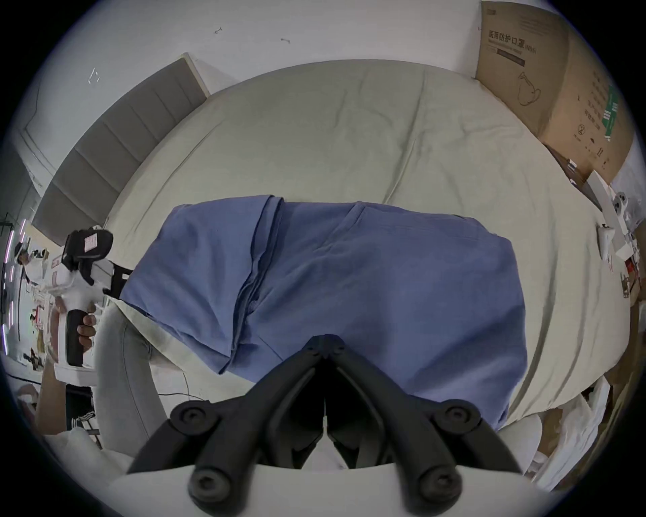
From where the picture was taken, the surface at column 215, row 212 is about 18.7 centimeters away.
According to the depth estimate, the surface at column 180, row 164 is 33.9 centimeters from the camera.
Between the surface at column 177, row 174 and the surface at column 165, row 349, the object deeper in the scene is the surface at column 177, row 174.
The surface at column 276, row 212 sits 17.9 centimeters from the camera.
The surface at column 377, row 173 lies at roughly 21.0 centimeters from the camera.
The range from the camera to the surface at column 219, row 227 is 17.9 centimeters.
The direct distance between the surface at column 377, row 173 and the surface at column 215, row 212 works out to 19.4 centimeters.
